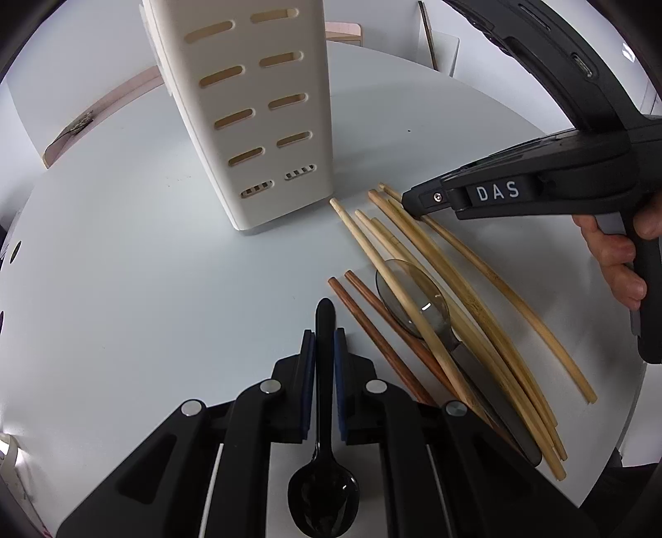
What distance is the black spoon at (324, 455) from the camera at?
Options: 84 mm | 179 mm
84 mm
What distance is pixel (400, 147) from the camera at?
Options: 96 mm | 45 mm | 207 mm | 445 mm
207 mm
What distance is pixel (317, 72) from the camera at?
Options: 54 mm | 92 mm
92 mm
What distance is the cream utensil holder at (256, 112) from the camera at?
Options: 194 mm | 96 mm | 47 mm | 393 mm
96 mm
What distance is pixel (325, 150) from the camera at?
Options: 291 mm | 135 mm
135 mm
